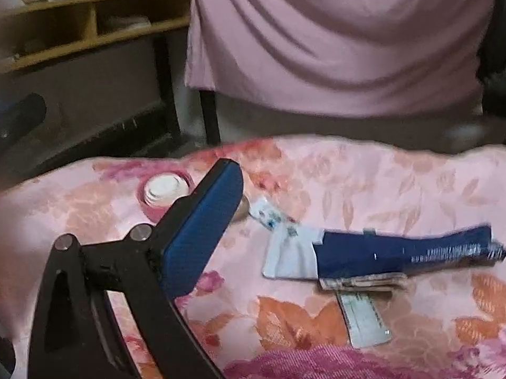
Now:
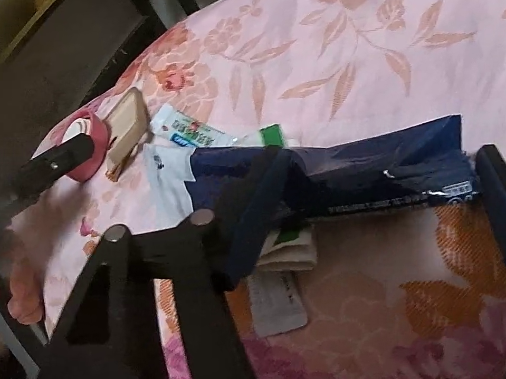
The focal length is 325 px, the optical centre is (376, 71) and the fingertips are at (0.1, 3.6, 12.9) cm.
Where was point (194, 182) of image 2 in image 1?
[321, 245]
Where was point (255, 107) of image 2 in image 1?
[344, 221]
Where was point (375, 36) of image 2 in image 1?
[434, 193]
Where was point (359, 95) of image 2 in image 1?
[422, 225]
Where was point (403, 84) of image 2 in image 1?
[451, 222]
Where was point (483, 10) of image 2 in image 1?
[503, 188]
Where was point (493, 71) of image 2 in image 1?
[505, 221]
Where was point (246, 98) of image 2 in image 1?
[337, 213]
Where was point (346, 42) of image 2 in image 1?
[415, 194]
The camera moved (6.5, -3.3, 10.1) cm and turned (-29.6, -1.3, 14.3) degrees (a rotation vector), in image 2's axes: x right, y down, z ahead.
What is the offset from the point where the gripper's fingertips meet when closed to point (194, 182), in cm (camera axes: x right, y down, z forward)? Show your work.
Match in image 1: (321, 245)
Lens distortion: too large to triangulate
Depth ≈ 11.9 cm
Right of the camera ≈ -7.9 cm
Down from the camera ≈ 4.9 cm
From the fingertips = (right, down, depth) − fingertips = (-7.9, 4.9, 11.9) − (0.1, 3.6, 12.9) = (-8.0, 1.3, -1.0) cm
Between the fingers? no
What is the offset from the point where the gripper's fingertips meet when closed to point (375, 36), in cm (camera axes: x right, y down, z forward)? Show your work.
Match in image 1: (434, 193)
Lens distortion: too large to triangulate
Depth ≈ 18.1 cm
Right of the camera = (x − centre x) × depth / focal length = (375 − 376) × 18.1 / 325 = -0.1 cm
Down from the camera = (y − centre y) × depth / focal length = (36 − 71) × 18.1 / 325 = -1.9 cm
From the fingertips = (right, down, depth) − fingertips = (-0.1, -1.9, 18.1) − (0.1, 3.6, 12.9) = (-0.2, -5.5, 5.2) cm
Between the fingers? no
